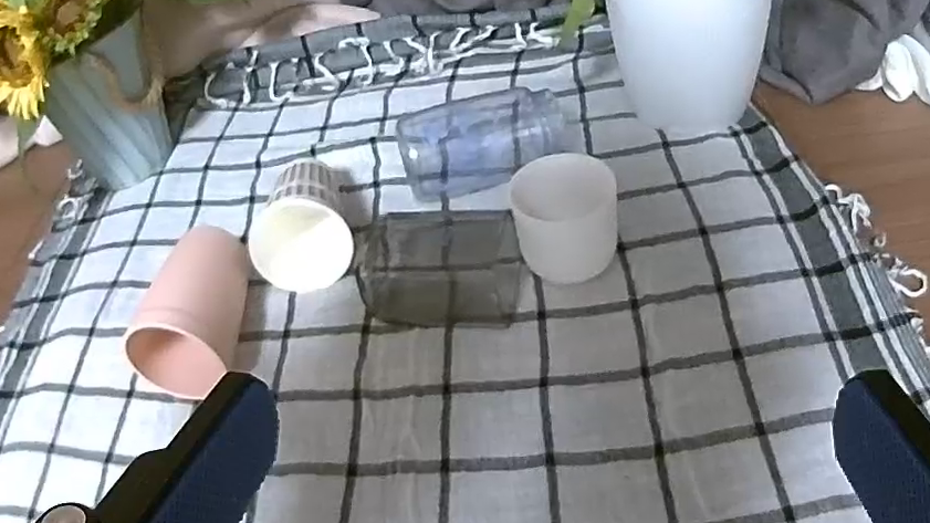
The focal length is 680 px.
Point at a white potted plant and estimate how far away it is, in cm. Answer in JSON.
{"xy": [689, 53], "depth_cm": 51.5}
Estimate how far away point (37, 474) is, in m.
0.341
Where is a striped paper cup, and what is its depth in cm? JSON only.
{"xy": [304, 227], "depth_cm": 45.1}
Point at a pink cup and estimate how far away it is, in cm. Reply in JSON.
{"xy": [183, 310], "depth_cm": 37.7}
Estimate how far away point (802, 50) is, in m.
0.596
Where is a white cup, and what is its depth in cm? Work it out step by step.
Pixel: (564, 216)
Endpoints: (563, 153), (563, 285)
Apparent size = 285 - 153 = 132 px
Actual size ≈ 8.8 cm
Distance = focal length * actual size / apparent size = 680 * 8.8 / 132 = 45.3 cm
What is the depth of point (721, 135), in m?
0.564
